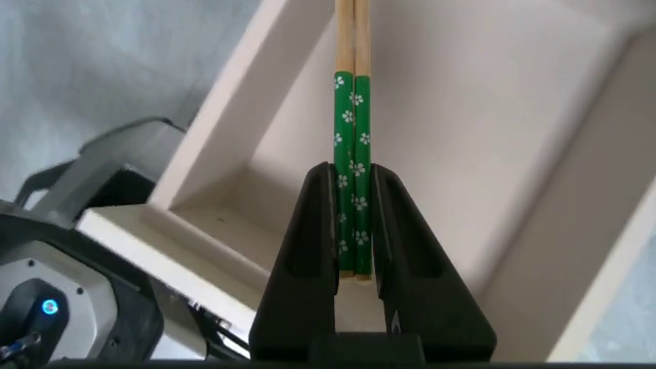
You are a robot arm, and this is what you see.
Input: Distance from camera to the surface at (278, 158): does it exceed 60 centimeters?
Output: No
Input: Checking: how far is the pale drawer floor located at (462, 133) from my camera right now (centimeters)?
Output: The depth at the pale drawer floor located at (462, 133) is 42.3 centimeters.
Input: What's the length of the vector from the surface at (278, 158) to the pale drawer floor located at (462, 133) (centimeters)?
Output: The real-world distance between the surface at (278, 158) and the pale drawer floor located at (462, 133) is approximately 23.6 centimeters.
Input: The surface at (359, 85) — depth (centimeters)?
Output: The estimated depth of the surface at (359, 85) from the camera is 16.8 centimeters.
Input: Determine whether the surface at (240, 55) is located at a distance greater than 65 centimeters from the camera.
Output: No
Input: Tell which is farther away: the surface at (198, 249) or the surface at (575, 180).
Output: Depth comparison of the surface at (198, 249) and the surface at (575, 180): the farther is the surface at (575, 180).
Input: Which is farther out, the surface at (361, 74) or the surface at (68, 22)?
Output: For the surface at (361, 74) versus the surface at (68, 22), the deeper object is the surface at (68, 22).
